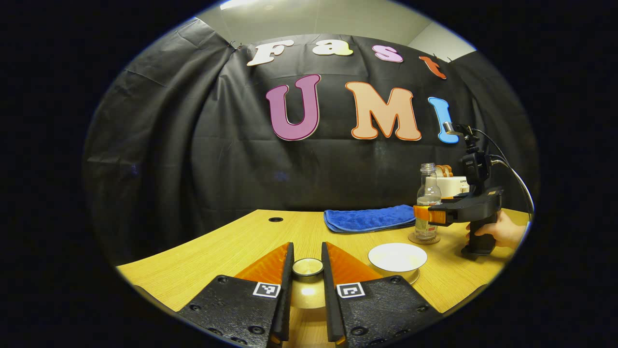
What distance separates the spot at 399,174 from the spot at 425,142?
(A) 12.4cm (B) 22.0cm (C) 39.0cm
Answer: (B) 22.0cm
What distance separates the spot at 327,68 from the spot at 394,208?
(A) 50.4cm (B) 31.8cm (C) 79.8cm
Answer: (C) 79.8cm
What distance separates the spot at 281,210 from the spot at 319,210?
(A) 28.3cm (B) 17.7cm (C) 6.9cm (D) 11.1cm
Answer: (B) 17.7cm
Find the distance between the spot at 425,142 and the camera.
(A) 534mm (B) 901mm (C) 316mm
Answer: (A) 534mm
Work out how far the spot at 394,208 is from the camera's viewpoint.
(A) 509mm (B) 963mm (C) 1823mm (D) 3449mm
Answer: (A) 509mm
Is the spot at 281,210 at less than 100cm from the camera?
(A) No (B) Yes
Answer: (B) Yes
